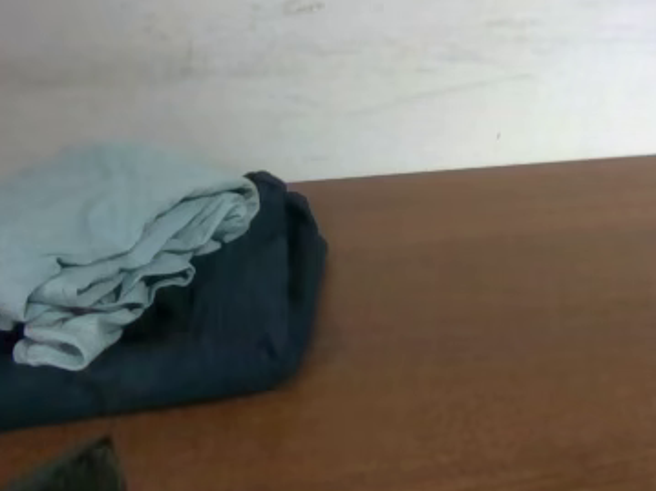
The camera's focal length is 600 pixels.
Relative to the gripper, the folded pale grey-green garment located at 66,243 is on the left.
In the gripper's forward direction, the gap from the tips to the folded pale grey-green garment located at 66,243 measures 23.2 centimeters.
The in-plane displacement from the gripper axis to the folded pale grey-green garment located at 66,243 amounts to 19.8 centimeters to the left and 7.0 centimeters down.
